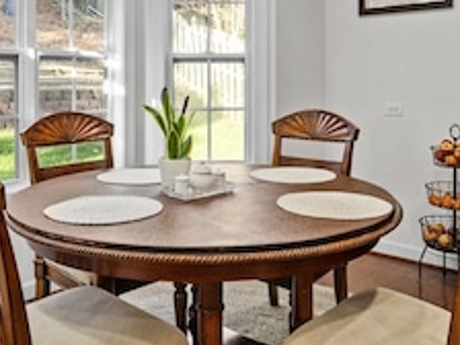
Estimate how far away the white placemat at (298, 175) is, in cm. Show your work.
Edge pixels: (249, 175), (336, 175)
Actual size ≈ 36.9 cm
Size in the image = 336 - 249 = 87 px
Focal length ≈ 590 px
Distance from the camera = focal length × actual size / size in the image = 590 × 36.9 / 87 = 250.2 cm
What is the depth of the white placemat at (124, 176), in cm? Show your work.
Edge pixels: (96, 176), (160, 176)
Actual size ≈ 26.7 cm
Size in the image = 160 - 96 = 64 px
Distance from the camera = focal length × actual size / size in the image = 590 × 26.7 / 64 = 246.1 cm
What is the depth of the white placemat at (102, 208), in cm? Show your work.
Edge pixels: (44, 209), (162, 209)
Actual size ≈ 37.3 cm
Size in the image = 162 - 44 = 118 px
Distance from the camera = focal length × actual size / size in the image = 590 × 37.3 / 118 = 186.5 cm
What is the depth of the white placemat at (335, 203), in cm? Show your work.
Edge pixels: (277, 202), (393, 208)
Actual size ≈ 38.5 cm
Size in the image = √((393 - 277)² + (208 - 202)²) = 116 px
Distance from the camera = focal length × actual size / size in the image = 590 × 38.5 / 116 = 195.8 cm
